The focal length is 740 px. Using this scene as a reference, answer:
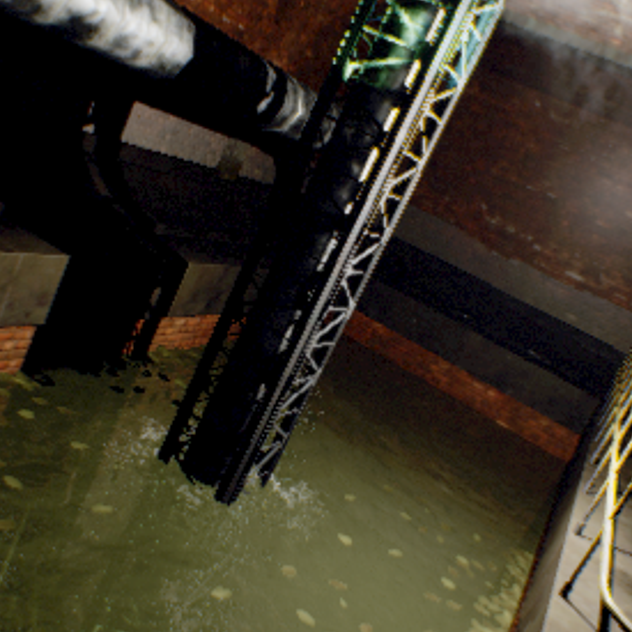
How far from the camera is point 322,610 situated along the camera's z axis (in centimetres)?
1224

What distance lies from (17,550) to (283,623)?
16.0 ft

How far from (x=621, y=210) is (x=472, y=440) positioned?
5.30m

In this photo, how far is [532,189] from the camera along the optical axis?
48.8 ft

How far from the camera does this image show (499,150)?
49.5 ft

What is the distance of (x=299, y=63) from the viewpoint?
41.8 feet

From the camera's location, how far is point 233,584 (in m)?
11.6

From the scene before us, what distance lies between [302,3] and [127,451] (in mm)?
7022

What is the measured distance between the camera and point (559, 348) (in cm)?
1422

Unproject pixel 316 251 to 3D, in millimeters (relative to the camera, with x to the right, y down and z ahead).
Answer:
(-8, -498, 5808)

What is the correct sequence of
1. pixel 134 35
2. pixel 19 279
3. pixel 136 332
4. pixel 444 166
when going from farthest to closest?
pixel 444 166, pixel 136 332, pixel 19 279, pixel 134 35

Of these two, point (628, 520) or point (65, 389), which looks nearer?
point (628, 520)

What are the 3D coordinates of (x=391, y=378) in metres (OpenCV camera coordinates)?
(1.40, 1.18, 13.76)

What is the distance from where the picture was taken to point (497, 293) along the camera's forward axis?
1509 cm

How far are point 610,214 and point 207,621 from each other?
10338mm

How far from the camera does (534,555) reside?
8226mm

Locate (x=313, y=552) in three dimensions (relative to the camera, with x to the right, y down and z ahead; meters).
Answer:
(-0.06, 4.33, 13.30)

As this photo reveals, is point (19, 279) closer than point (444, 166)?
Yes

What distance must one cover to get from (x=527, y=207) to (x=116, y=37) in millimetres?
11224

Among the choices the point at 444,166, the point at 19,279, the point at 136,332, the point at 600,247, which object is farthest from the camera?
the point at 444,166

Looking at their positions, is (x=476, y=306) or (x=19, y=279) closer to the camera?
(x=19, y=279)

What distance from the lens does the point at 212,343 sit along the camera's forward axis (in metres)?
6.05

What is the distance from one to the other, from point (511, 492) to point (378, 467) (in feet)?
8.07
